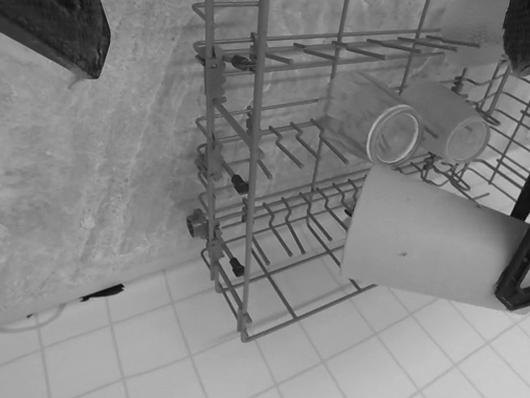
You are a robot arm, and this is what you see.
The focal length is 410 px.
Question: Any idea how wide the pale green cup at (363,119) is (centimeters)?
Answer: approximately 7.2 cm

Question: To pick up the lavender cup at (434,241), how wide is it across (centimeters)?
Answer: approximately 7.0 cm

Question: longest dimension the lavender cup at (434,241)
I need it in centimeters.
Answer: approximately 10.2 cm

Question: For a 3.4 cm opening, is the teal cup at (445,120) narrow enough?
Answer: no

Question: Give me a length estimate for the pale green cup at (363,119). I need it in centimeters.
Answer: approximately 10.7 cm

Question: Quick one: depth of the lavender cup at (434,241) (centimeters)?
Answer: approximately 26.1 cm

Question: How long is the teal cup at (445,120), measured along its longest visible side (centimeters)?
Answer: approximately 11.5 cm

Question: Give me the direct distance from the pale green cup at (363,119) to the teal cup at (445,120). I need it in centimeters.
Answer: approximately 10.9 cm

